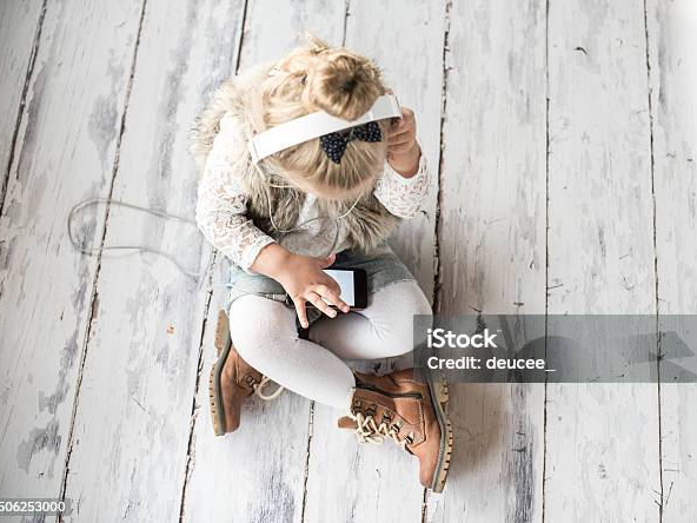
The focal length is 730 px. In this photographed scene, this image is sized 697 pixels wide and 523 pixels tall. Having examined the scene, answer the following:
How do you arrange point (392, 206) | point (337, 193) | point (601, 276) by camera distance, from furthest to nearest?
point (601, 276), point (392, 206), point (337, 193)

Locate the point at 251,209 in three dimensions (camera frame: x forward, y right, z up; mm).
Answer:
(917, -123, 66)

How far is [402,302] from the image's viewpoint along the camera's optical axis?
40.0 inches

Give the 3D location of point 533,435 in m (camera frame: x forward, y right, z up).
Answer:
(1.07, 0.27, -0.26)

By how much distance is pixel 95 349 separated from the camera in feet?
3.59

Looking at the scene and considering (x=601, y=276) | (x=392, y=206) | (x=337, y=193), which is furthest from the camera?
(x=601, y=276)

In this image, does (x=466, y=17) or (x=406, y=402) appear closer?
(x=406, y=402)

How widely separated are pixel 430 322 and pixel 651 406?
0.36 meters

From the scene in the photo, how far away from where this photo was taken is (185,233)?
1.14 meters

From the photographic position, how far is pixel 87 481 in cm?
105

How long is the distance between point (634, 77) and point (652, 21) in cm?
11

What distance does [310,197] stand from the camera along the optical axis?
35.5 inches

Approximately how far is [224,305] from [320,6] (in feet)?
1.78

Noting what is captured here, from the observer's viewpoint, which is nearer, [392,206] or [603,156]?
[392,206]

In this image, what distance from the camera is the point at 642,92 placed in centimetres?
121

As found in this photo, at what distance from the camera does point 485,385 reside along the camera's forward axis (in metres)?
1.09

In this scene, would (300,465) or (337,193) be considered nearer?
(337,193)

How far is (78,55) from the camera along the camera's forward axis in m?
1.22

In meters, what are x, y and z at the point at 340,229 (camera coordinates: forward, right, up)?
(0.96, -0.01, 0.04)

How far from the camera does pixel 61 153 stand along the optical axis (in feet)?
3.85

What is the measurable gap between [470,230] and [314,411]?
1.23ft

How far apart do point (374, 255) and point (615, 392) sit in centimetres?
42

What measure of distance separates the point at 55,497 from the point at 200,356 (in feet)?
0.93
